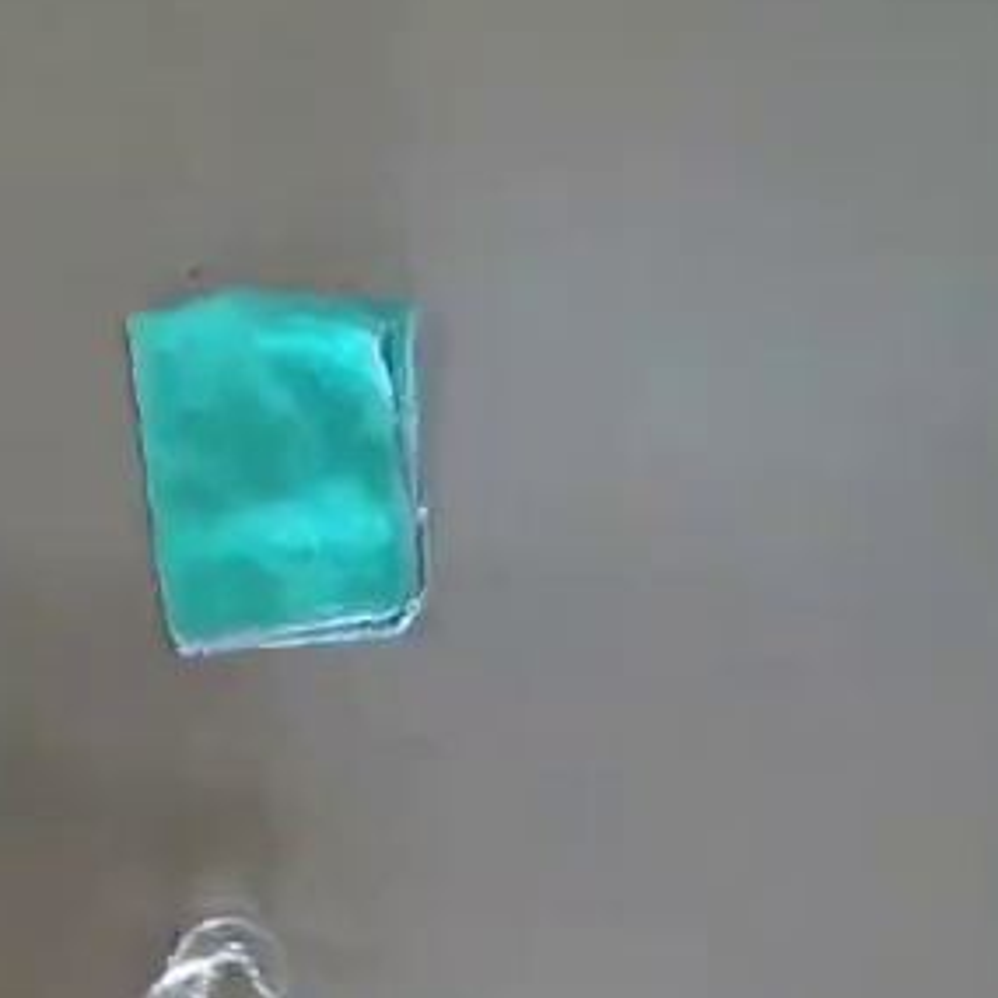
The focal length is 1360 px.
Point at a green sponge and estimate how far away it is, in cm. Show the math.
Position in the image: (271, 393)
Edges: (268, 292), (301, 641)
Size in pixels = sqrt((301 - 268)^2 + (641 - 292)^2) = 351 px
Physical size ≈ 14.7 cm
Depth = focal length * physical size / size in pixels = 1360 * 14.7 / 351 = 57.0 cm
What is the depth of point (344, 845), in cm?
60.9
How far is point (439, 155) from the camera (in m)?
0.566
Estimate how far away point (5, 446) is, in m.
0.591
